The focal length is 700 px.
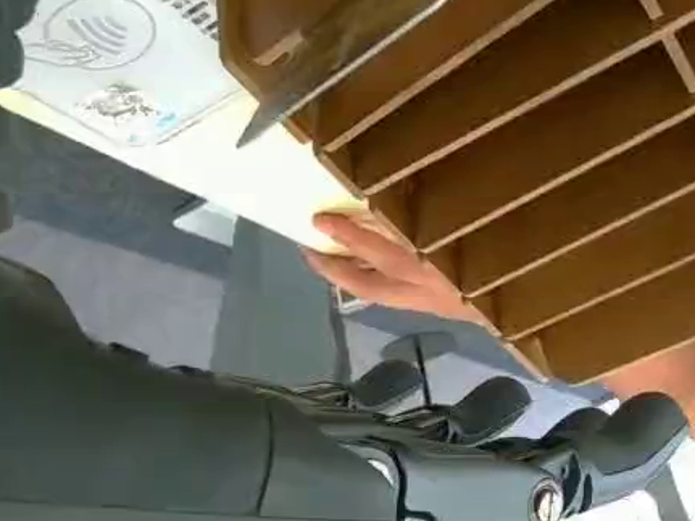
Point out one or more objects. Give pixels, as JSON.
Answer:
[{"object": "card", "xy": [358, 12]}]

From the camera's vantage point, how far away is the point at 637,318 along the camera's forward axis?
0.828ft

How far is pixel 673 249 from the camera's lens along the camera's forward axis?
222 mm

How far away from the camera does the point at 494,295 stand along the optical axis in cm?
26.2

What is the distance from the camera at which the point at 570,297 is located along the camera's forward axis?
24.3 centimetres

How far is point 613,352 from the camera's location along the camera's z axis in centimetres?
25.5

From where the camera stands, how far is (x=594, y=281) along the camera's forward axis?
238 mm
